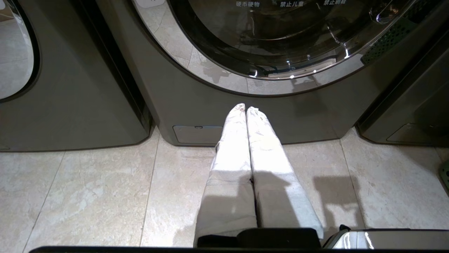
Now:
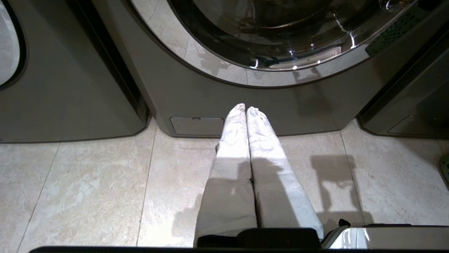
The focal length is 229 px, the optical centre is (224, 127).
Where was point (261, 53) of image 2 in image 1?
[260, 63]
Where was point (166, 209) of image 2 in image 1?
[168, 217]
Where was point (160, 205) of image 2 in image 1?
[162, 213]
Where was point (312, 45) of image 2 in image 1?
[308, 55]
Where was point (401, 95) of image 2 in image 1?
[397, 104]
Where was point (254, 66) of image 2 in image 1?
[254, 75]
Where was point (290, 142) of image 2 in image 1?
[290, 150]
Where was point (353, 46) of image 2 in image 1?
[347, 56]
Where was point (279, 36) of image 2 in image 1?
[277, 47]
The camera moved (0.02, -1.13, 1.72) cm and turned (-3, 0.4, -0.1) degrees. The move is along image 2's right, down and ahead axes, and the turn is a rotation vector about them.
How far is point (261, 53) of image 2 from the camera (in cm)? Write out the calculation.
In image 1: (260, 63)
Lens distortion: small
Without the rotation = (260, 63) rotated by (3, -0.4, 0.1) degrees = (259, 50)
Shift in y = 50 - 53 = -3 px, too small to triangulate
Depth by eye: about 46.2 cm
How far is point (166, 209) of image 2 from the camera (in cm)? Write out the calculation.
In image 1: (168, 217)
Lens distortion: small
Without the rotation = (168, 217) rotated by (3, -0.4, 0.1) degrees = (167, 203)
Shift in y = 203 - 209 = -6 px, too small to triangulate
Depth by eye: about 68.1 cm
